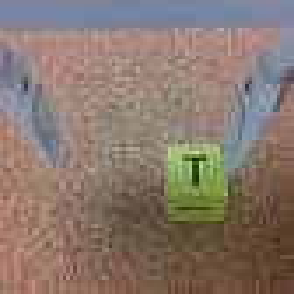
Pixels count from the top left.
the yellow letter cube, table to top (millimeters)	34
